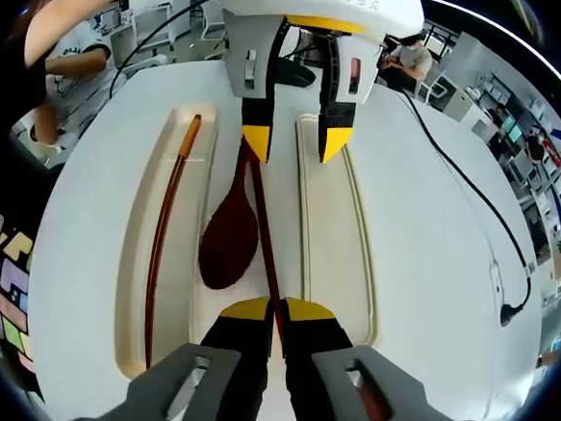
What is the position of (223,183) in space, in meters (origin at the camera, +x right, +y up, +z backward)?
(-0.047, 0.022, -0.163)

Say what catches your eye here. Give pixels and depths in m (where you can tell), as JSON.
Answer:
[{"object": "person", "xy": [64, 49]}, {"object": "cream cutlery case", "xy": [363, 266], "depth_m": 0.145}, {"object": "plug", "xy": [508, 313]}, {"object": "dark red-brown spoon", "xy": [230, 243], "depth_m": 0.123}, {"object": "black cable", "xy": [483, 197]}]

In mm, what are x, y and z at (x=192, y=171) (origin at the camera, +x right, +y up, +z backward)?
(-76, 33, -163)

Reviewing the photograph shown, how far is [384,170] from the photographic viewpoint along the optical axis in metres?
0.21

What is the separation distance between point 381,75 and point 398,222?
2.04 meters

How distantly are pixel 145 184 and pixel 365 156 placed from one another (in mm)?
227

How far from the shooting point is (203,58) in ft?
6.08

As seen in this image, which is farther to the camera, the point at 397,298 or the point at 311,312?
the point at 397,298

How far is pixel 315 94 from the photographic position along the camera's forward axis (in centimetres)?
27.1

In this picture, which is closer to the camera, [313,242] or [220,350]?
[220,350]

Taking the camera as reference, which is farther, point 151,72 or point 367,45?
point 151,72

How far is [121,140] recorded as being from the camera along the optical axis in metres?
0.17

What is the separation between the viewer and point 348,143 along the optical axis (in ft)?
0.72

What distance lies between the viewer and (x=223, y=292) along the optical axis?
4.75 inches

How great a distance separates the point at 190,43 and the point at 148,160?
3184 millimetres

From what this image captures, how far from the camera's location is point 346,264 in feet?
0.47

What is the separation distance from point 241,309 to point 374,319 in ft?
0.33

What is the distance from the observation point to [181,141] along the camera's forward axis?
179mm
